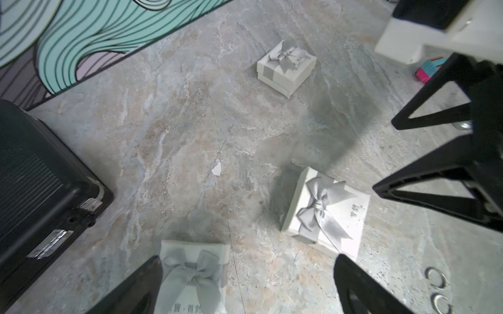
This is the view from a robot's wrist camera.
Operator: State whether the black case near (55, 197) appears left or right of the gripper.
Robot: left
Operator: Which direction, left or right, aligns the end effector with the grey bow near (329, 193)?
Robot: right
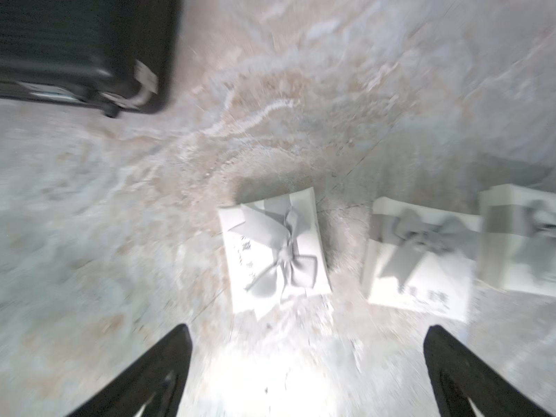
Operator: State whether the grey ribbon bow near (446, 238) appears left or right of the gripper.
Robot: right
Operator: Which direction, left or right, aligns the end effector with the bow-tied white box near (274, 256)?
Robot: left
